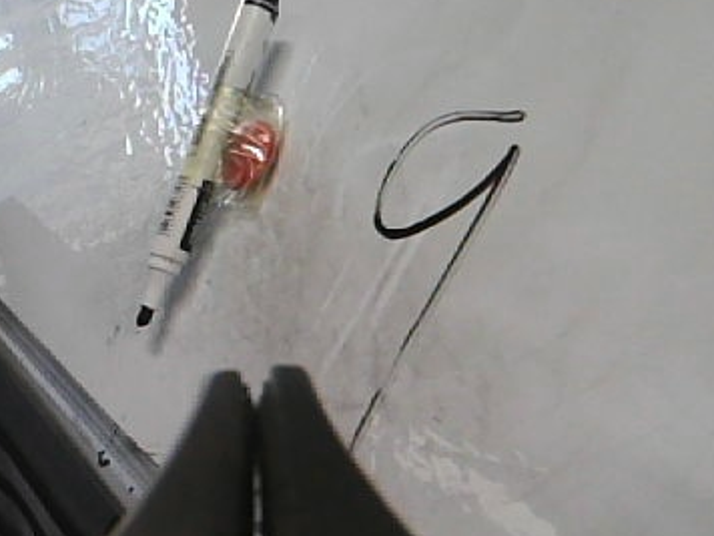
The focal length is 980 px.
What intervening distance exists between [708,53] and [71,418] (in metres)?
0.263

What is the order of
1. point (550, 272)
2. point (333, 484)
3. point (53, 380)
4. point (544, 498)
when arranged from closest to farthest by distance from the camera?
point (333, 484), point (544, 498), point (550, 272), point (53, 380)

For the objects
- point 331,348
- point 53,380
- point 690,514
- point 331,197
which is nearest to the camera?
point 690,514

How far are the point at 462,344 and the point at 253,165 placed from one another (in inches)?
4.78

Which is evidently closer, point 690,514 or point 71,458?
point 690,514

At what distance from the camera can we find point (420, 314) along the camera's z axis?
30.7cm

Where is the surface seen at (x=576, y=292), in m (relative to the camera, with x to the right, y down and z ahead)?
(0.060, 0.006, 0.279)

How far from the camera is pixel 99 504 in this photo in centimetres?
36.3

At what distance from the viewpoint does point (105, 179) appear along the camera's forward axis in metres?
0.447

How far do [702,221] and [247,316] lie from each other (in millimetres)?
157

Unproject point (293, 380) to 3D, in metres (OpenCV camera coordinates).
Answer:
(-0.007, 0.012, 0.107)

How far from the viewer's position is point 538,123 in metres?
0.306

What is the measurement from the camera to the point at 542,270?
11.32 inches

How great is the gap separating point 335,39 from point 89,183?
0.149m

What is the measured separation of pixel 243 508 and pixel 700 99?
228mm

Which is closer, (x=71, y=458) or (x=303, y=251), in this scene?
(x=303, y=251)

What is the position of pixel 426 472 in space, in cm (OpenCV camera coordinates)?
(1.9, 5.7, 28.7)

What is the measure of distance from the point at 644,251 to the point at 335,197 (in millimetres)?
115

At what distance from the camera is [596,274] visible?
0.910 ft

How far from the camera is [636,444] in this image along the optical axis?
0.255 m

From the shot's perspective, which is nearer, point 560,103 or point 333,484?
point 333,484

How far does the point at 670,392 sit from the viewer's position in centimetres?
25.4

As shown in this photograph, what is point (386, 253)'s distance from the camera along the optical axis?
0.324 m
